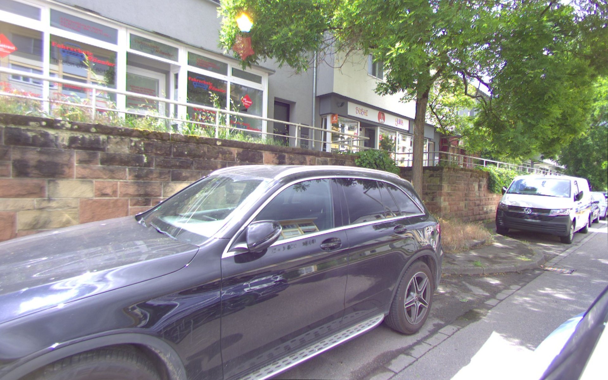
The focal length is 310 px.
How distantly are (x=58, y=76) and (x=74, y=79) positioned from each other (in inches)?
5.6

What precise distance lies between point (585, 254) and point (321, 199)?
25.9 ft

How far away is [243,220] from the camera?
3665mm

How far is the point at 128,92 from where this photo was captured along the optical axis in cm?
393

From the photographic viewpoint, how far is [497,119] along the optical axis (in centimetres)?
916

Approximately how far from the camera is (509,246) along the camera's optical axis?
275 inches

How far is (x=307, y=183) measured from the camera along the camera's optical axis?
2.72 metres

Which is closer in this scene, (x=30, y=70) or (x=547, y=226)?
(x=30, y=70)

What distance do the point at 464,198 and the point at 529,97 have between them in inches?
214

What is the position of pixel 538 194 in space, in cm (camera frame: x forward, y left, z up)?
(937, -710, -25)

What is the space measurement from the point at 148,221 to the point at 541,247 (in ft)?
29.2

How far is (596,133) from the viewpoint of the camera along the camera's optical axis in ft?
86.4

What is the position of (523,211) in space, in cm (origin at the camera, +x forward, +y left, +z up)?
(922, -657, -70)

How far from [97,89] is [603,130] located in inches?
1372

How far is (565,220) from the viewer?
8629 millimetres

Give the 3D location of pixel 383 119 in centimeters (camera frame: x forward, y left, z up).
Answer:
(1400, -370, 286)

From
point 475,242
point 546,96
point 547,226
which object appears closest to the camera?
point 546,96

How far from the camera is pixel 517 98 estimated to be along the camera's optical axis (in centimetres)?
567

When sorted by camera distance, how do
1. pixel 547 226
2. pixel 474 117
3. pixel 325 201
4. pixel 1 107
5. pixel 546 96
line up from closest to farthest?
pixel 325 201 → pixel 1 107 → pixel 546 96 → pixel 547 226 → pixel 474 117

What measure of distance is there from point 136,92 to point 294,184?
2.86 meters

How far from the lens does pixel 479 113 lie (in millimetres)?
9848

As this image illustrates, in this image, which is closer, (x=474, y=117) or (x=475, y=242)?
(x=475, y=242)
